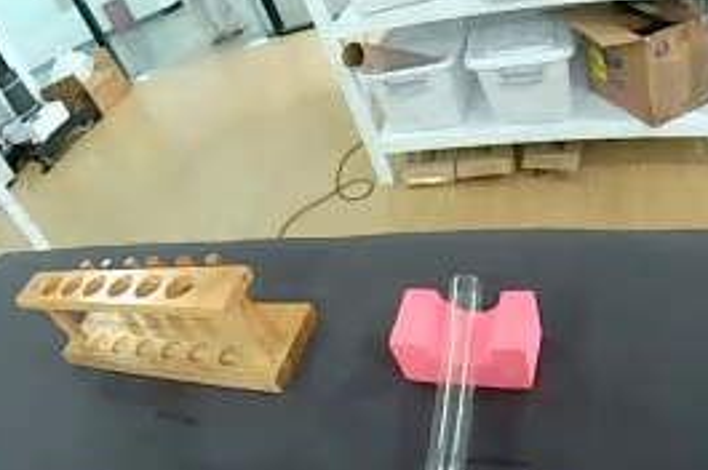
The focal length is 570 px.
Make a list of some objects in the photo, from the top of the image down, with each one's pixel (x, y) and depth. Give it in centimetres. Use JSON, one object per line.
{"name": "white plastic storage bin", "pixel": [522, 65], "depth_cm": 135.8}
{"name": "brown cardboard box", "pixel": [102, 84], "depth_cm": 377.4}
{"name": "white plastic storage bin", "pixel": [434, 94], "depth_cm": 156.4}
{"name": "brown cardboard box", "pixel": [559, 156], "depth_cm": 154.9}
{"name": "brown cardboard box", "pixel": [492, 158], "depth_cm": 166.7}
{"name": "brown cardboard box", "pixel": [418, 169], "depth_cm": 178.7}
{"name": "wooden test tube rack", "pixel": [180, 321], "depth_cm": 41.4}
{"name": "pink plastic block", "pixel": [506, 340], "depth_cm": 29.0}

